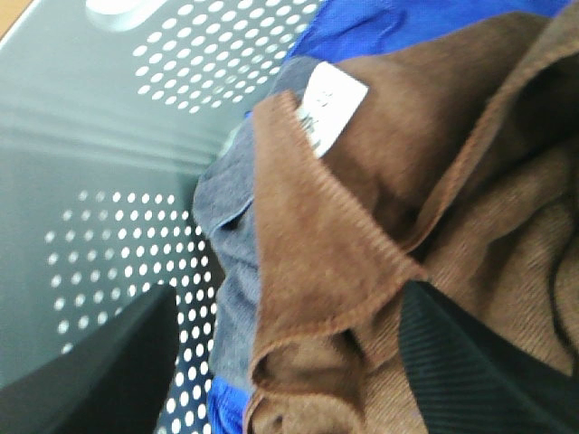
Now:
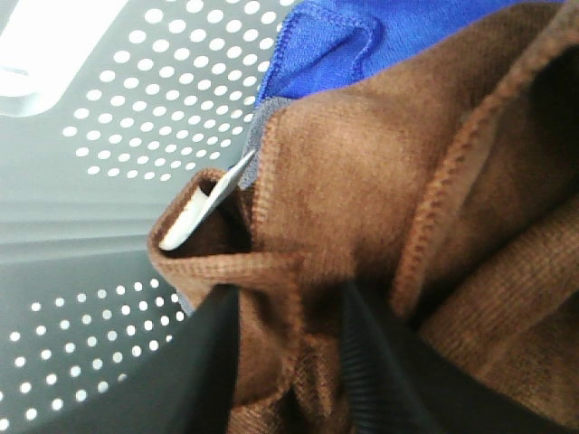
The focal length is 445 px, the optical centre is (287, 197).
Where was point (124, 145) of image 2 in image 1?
[174, 73]
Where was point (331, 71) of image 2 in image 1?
[355, 42]
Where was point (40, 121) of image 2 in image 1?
[122, 37]
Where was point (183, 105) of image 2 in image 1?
[229, 47]
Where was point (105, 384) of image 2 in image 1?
[132, 271]
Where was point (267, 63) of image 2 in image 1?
[305, 26]
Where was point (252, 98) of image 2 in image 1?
[283, 53]
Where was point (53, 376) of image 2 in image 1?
[95, 255]
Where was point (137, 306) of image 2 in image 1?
[157, 214]
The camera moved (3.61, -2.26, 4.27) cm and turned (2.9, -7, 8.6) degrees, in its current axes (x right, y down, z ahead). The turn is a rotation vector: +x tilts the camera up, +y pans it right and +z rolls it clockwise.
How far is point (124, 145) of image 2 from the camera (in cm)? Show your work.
In image 1: (174, 73)
Lens distortion: small
Corrected for the turn = (174, 73) rotated by (-2.9, 7, -8.6) degrees = (216, 113)
Parallax in x = 216 - 124 = 92 px
Pixels from centre = 216 - 287 = -71 px
Depth = (focal length * move right - pixels from centre * move ahead) / parallax = (445 * 3.61 - (-71) * 4.27) / 92 = (1606.45 - (-303.17)) / 92 = 1909.62 / 92 = 20.8 cm
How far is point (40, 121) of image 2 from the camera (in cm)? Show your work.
In image 1: (122, 37)
Lens distortion: small
Corrected for the turn = (122, 37) rotated by (-2.9, 7, -8.6) degrees = (164, 89)
Parallax in x = 164 - 40 = 124 px
Pixels from centre = 164 - 287 = -123 px
Depth = (focal length * move right - pixels from centre * move ahead) / parallax = (445 * 3.61 - (-123) * 4.27) / 124 = (1606.45 - (-525.21)) / 124 = 2131.66 / 124 = 17.2 cm
